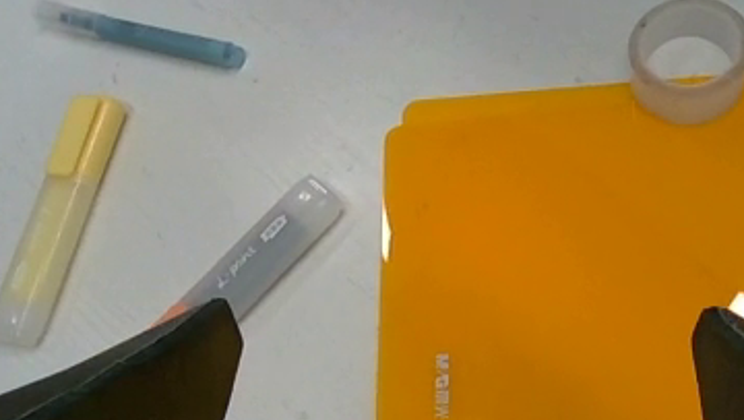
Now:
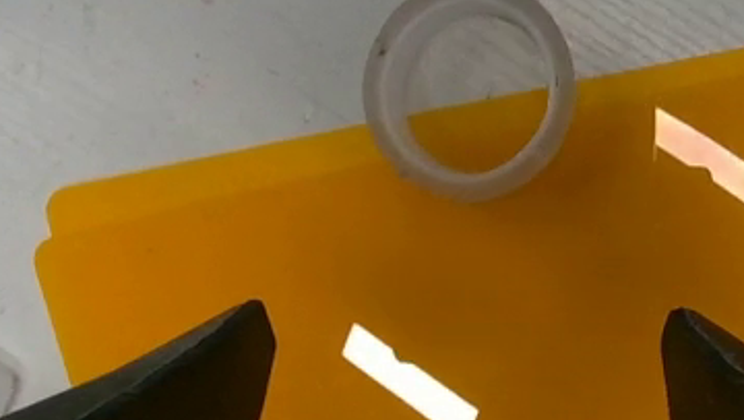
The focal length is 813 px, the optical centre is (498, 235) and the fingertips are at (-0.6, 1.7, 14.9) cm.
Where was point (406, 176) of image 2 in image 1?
[643, 101]
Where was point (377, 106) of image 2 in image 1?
[636, 53]
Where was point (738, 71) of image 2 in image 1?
out of view
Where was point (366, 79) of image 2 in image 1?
[631, 40]
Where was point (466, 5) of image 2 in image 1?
[695, 10]
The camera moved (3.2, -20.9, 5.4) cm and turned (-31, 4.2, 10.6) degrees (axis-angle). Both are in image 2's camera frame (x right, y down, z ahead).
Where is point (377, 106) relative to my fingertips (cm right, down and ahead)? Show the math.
Match in image 1: (636, 53)
Lens distortion: small
Corrected for the turn = (636, 53) rotated by (31, -4.2, -10.6) degrees = (513, -560)
Shift in y = -560 - 106 = -666 px
Pixels from centre = -560 - 235 = -795 px
Depth = (focal length · move down - pixels from centre · move ahead) / shift = (813 · (-20.9) - (-795) · 5.4) / (-666) = (-16991.7 - (-4293)) / (-666) = -12698.7 / (-666) = 19.1 cm
Right of the camera = (x - centre x) · depth / focal length = (377 - 498) · 19.1 / 813 = -2.8 cm
Down from the camera = (y - centre y) · depth / focal length = (106 - 235) · 19.1 / 813 = -3.0 cm
Offset = (right, down, depth) - fingertips = (-2.8, -3.0, 19.1) - (-0.6, 1.7, 14.9) = (-2.2, -4.7, 4.2) cm
Between the fingers? no
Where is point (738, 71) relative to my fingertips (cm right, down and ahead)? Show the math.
Match in image 1: out of view, so can't triangulate
Depth by eye ≈ 19.5 cm
Right of the camera = (x - centre x) · depth / focal length = (738 - 498) · 19.5 / 813 = 5.8 cm
Down from the camera = (y - centre y) · depth / focal length = (71 - 235) · 19.5 / 813 = -3.9 cm
Offset = (right, down, depth) - fingertips = (5.8, -3.9, 19.5) - (-0.6, 1.7, 14.9) = (6.4, -5.6, 4.6) cm
Between the fingers? no
